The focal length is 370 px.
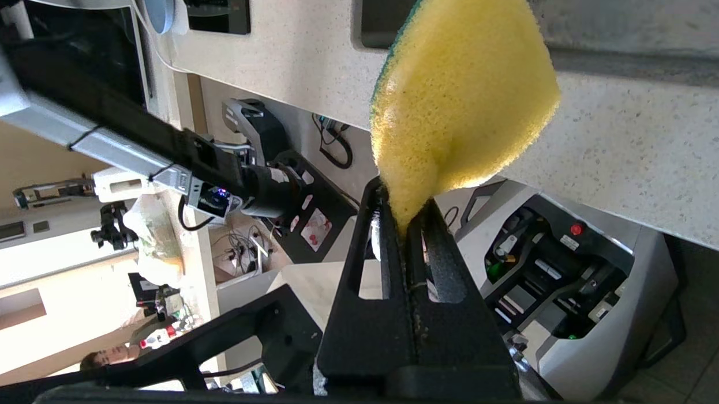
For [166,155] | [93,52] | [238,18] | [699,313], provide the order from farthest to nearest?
[93,52], [699,313], [238,18], [166,155]

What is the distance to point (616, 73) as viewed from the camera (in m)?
0.276

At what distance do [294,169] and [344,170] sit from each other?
1.326 meters

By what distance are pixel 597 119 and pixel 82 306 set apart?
470.5cm

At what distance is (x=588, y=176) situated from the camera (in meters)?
0.297

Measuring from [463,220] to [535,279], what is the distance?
0.293 m

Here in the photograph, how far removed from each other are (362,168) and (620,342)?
4.232ft

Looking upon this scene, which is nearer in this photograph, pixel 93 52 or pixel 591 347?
pixel 591 347

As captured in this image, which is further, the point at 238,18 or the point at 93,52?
the point at 93,52

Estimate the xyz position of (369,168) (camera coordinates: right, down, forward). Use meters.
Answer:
(0.046, -0.166, 1.846)

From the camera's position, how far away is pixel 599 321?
90.3 cm

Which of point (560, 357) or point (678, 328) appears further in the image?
point (560, 357)

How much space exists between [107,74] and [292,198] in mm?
973

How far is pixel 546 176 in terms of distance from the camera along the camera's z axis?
12.70 inches

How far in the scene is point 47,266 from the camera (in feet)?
9.125

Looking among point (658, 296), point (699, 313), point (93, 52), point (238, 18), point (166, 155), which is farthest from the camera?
point (93, 52)

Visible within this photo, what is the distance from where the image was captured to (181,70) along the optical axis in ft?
3.355

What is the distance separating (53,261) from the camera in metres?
2.800

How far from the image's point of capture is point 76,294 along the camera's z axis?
12.215ft

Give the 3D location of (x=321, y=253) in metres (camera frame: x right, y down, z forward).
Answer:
(-0.062, 0.085, 0.612)

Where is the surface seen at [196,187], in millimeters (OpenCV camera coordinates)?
(-218, -19, 497)

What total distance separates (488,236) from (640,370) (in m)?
0.481

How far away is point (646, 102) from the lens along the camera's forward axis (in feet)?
0.844
